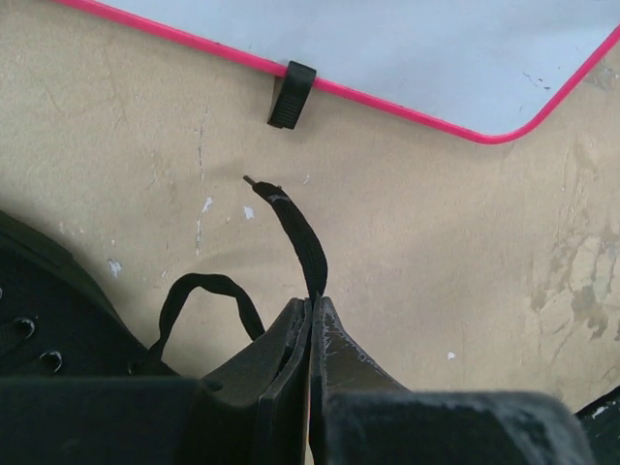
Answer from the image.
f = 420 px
A string stretched from the spot at pixel (x=537, y=358) to the spot at pixel (x=304, y=365) would measure 27 centimetres.
The depth at the spot at pixel (x=154, y=157) is 21 centimetres.
The distance of the spot at pixel (x=233, y=306) from the spot at pixel (x=115, y=349) is about 7 centimetres.
The spot at pixel (x=484, y=141) and the spot at pixel (x=154, y=157) are 18 centimetres apart.
Of the spot at pixel (x=304, y=365) and the spot at pixel (x=115, y=349), the camera is farther from the spot at pixel (x=115, y=349).
From the viewpoint of this photo, the spot at pixel (x=17, y=201) is 20 centimetres away.
Measured from the camera, the farther of the spot at pixel (x=537, y=358) and the spot at pixel (x=233, y=306) is the spot at pixel (x=537, y=358).
